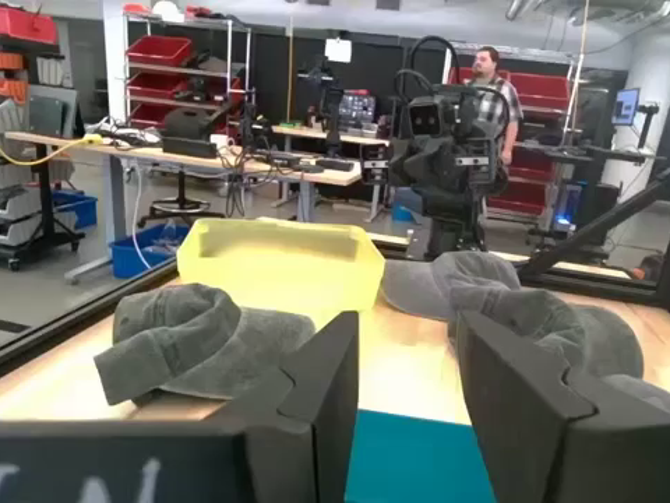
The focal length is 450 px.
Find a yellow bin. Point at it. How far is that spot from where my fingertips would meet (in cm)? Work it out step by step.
Where the fingertips would meet: at (411, 335), depth ≈ 11.0 cm
Yellow bin: at (289, 266), depth ≈ 68.2 cm
Forward = object depth - fingertip depth = 68.2 - 11.0 = 57.2 cm
Right of the fingertips ≈ -13.0 cm
Down from the fingertips ≈ -0.4 cm
Straight-line distance = sqrt(forward^2 + right^2 + down^2) = sqrt(57.2^2 + (-13.0)^2 + (-0.4)^2) = 58.7 cm
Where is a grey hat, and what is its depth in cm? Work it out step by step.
Pixel: (196, 348)
Edges: (202, 285), (207, 396)
Size in the image = sqrt((207 - 202)^2 + (396 - 285)^2) = 111 px
Physical size ≈ 10.2 cm
Distance = focal length * physical size / size in the image = 450 * 10.2 / 111 = 41.4 cm
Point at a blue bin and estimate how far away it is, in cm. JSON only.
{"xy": [124, 263], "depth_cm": 277.8}
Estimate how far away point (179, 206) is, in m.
3.87
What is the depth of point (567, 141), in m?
4.12
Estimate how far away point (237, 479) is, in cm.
3.7
